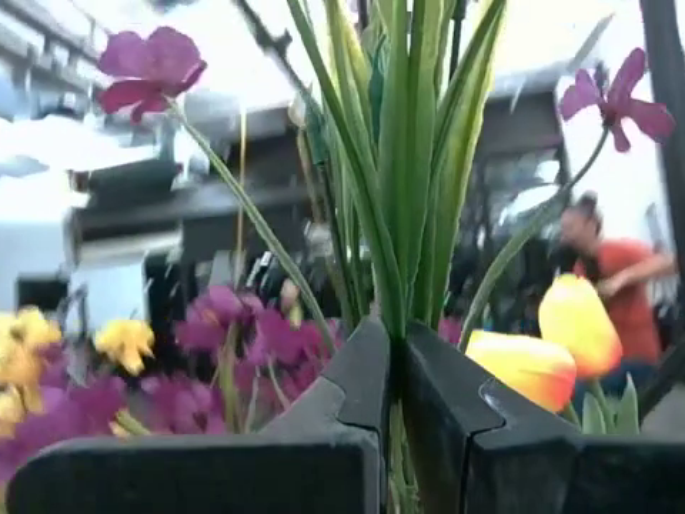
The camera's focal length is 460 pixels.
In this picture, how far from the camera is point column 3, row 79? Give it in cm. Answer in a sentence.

From the viewpoint of this photo, point column 3, row 79 is 328.3 centimetres away.

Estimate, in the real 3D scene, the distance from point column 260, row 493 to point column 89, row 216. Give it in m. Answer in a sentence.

A string stretched from point column 260, row 493 to point column 89, row 216 would measure 5.566 metres.

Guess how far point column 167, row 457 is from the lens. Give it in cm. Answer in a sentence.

Point column 167, row 457 is at a depth of 3.4 centimetres.

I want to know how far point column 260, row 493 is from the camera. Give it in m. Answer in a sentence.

In camera coordinates, point column 260, row 493 has a depth of 0.035 metres.

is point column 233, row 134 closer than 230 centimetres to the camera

No.

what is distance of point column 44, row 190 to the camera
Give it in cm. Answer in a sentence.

Point column 44, row 190 is at a depth of 441.7 centimetres.

